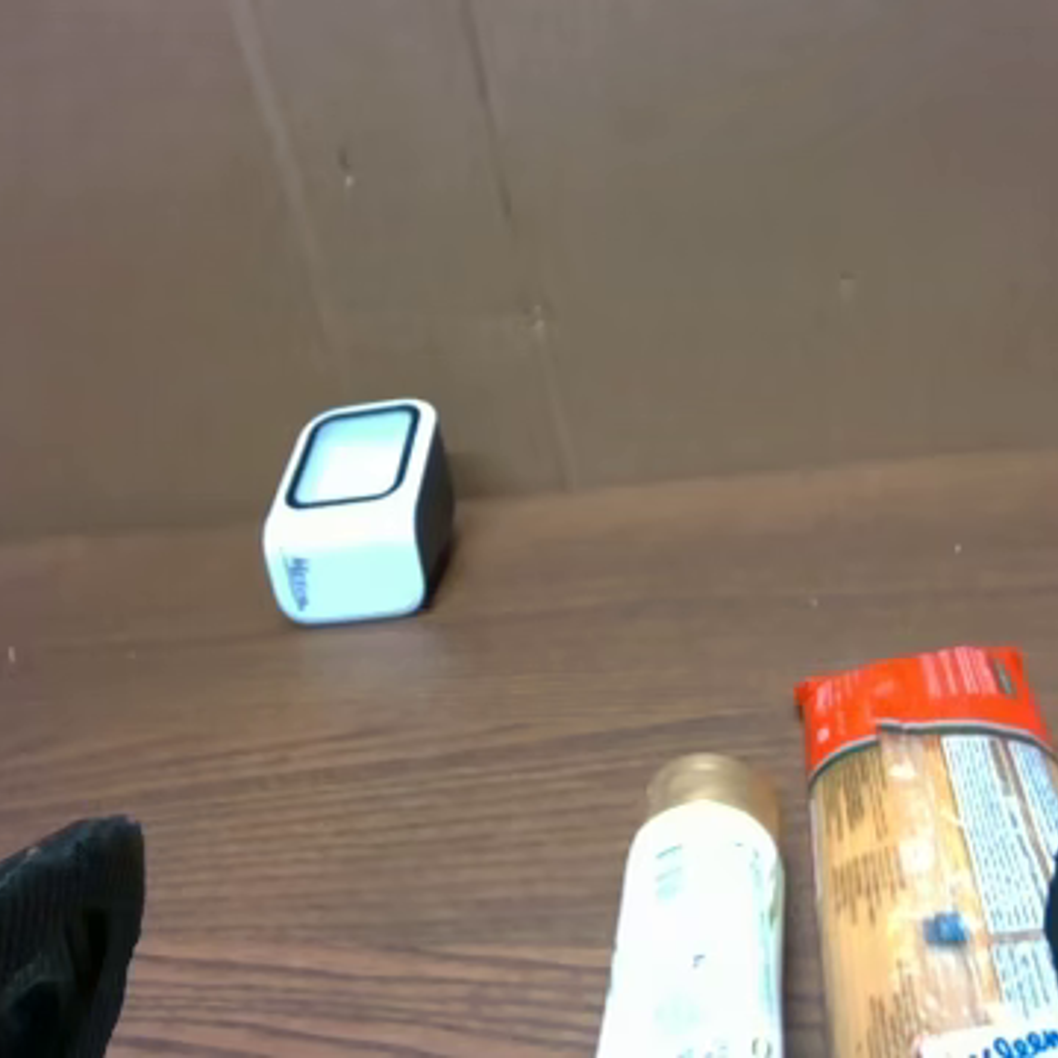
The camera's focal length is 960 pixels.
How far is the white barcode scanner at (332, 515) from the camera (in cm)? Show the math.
Actual span: about 11.0 cm
Edges: (266, 524), (453, 501)
Span in the image = sqrt((453 - 266)^2 + (524 - 501)^2) = 188 px
Distance = focal length * actual span / span in the image = 960 * 11.0 / 188 = 56.2 cm
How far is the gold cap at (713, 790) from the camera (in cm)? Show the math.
Actual span: about 4.0 cm
Edges: (652, 778), (776, 804)
Span in the image = sqrt((776 - 652)^2 + (804 - 778)^2) = 127 px
Distance = focal length * actual span / span in the image = 960 * 4.0 / 127 = 30.2 cm
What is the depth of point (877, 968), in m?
0.252
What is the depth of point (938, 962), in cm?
24.7
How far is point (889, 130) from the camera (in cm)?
53.2
